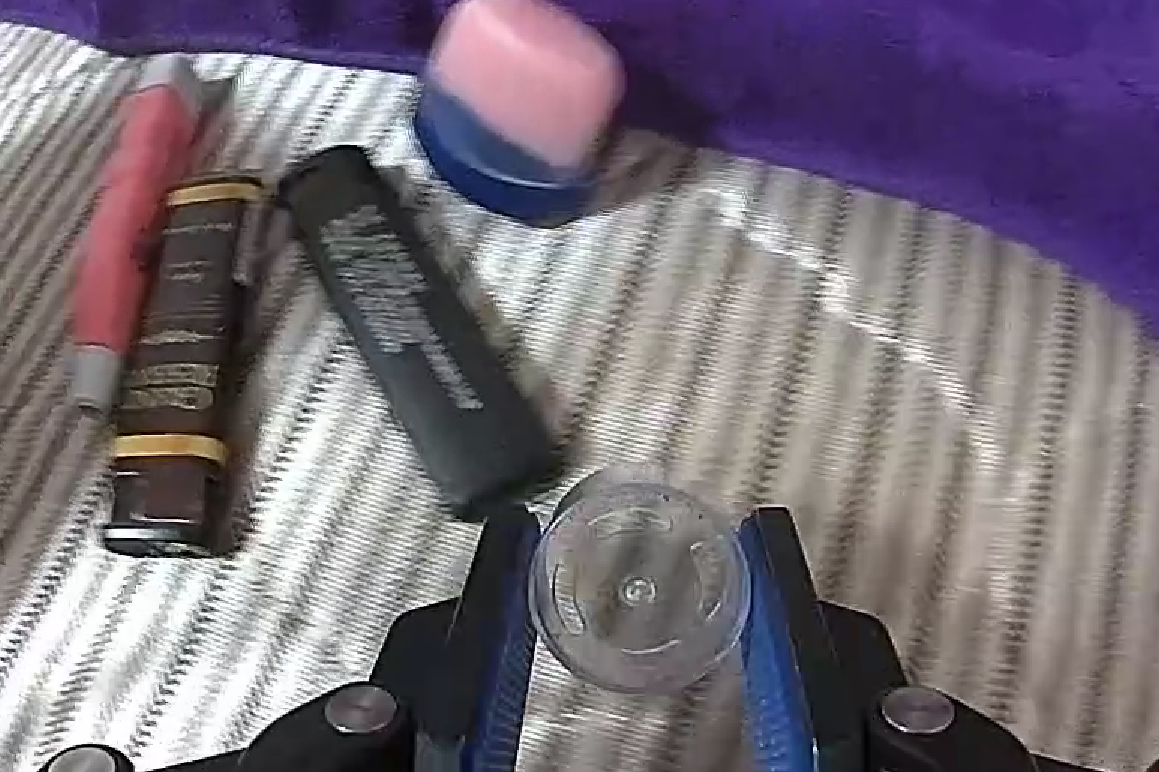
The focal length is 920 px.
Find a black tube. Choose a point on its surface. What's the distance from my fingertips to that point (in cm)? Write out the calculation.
Where the fingertips would meet: pixel (648, 552), depth ≈ 12.9 cm
Black tube: pixel (417, 338), depth ≈ 15.1 cm
Ahead = object depth - fingertip depth = 15.1 - 12.9 = 2.2 cm
Right of the fingertips ≈ -3.8 cm
Down from the fingertips ≈ -3.0 cm
Total distance = √(ahead² + right² + down²) = √(2.2² + (-3.8)² + (-3.0)²) = 5.3 cm
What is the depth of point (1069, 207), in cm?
15.5
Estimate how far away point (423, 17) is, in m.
0.179
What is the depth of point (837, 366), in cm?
15.8
